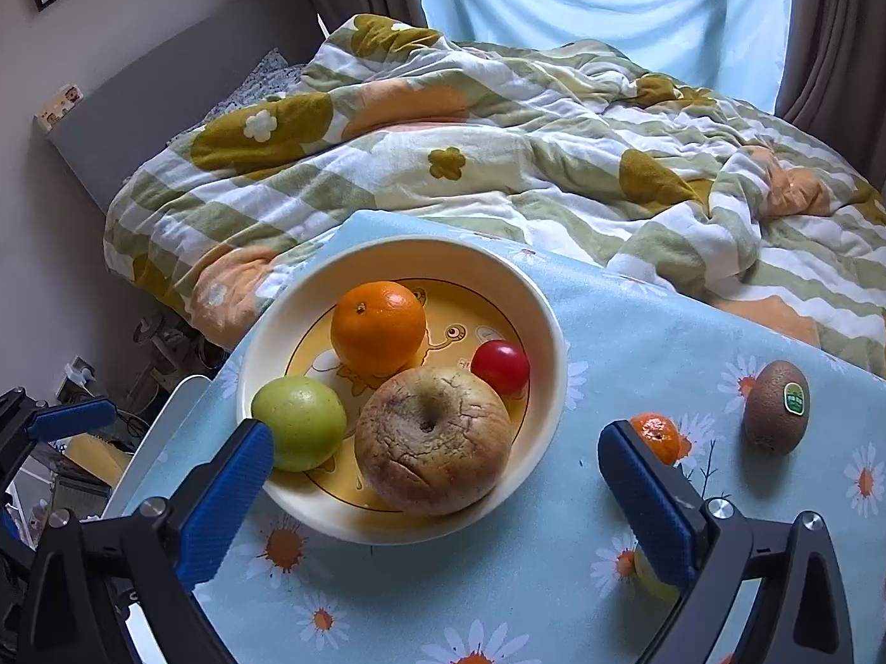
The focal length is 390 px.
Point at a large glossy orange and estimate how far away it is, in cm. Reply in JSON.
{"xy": [376, 329], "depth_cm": 21.5}
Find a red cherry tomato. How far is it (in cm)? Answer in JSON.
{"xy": [500, 363], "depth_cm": 21.0}
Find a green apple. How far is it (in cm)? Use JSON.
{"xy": [303, 412], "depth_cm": 18.9}
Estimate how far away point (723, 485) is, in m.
0.17
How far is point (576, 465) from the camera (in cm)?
19.9
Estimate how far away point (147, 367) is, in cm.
108.4
